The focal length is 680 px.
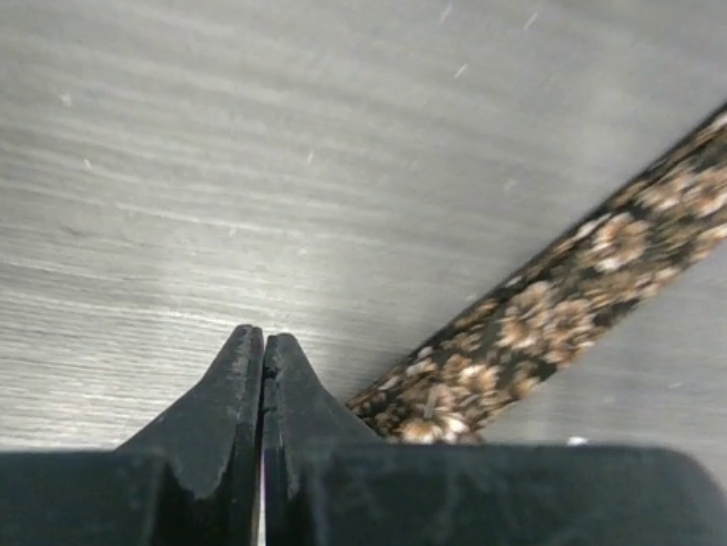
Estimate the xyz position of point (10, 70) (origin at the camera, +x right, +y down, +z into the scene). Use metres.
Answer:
(-0.116, -0.067, 0.211)

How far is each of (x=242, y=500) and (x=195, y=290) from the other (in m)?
0.18

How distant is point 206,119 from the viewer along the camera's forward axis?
0.24 m

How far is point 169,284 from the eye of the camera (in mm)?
243

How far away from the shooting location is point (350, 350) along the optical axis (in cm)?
28.1

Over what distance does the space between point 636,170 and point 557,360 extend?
9.9 centimetres

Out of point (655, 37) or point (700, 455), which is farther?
point (700, 455)

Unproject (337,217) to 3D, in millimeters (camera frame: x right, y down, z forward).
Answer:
(-11, -22, 272)

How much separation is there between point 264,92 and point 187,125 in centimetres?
3.3

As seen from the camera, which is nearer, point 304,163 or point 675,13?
point 304,163

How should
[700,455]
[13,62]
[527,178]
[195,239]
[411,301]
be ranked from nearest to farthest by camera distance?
[13,62] → [195,239] → [411,301] → [527,178] → [700,455]

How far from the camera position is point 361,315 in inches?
11.10

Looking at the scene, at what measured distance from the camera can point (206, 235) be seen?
0.814 feet

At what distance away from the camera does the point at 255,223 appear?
0.842 feet

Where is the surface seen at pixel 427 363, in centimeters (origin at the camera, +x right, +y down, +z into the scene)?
(2.5, 3.7, 28.8)

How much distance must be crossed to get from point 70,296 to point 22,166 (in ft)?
0.15

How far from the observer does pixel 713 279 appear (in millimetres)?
375

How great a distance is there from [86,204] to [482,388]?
0.18 m

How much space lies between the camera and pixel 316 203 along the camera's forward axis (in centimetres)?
26.7

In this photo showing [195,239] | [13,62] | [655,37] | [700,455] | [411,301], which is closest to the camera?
[13,62]

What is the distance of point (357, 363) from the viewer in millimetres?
283

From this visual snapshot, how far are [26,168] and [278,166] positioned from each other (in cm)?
9.1

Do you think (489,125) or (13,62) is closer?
(13,62)
